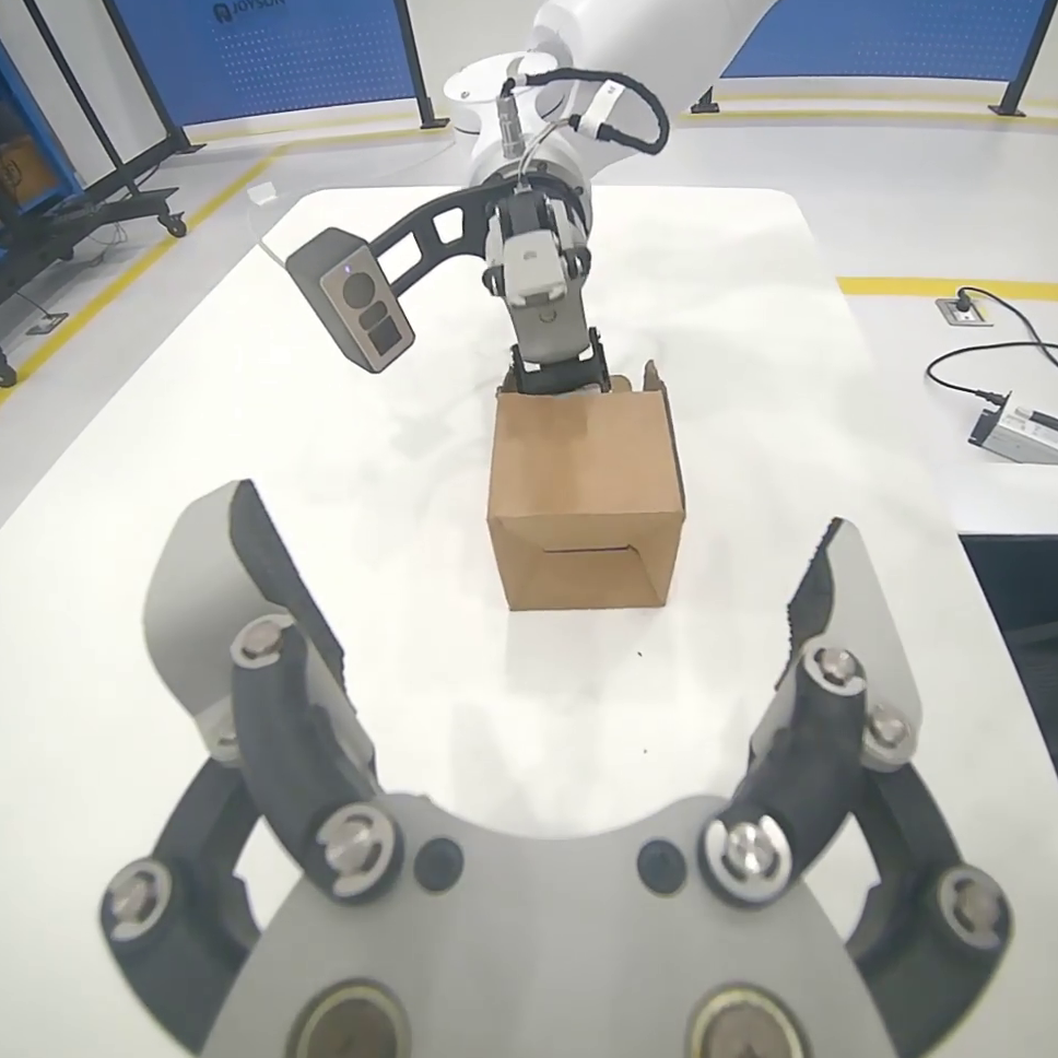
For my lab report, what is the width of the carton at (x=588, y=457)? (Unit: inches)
3.2 in or so.

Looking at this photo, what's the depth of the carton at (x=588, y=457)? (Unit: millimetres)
The camera is 229 mm from the carton at (x=588, y=457).

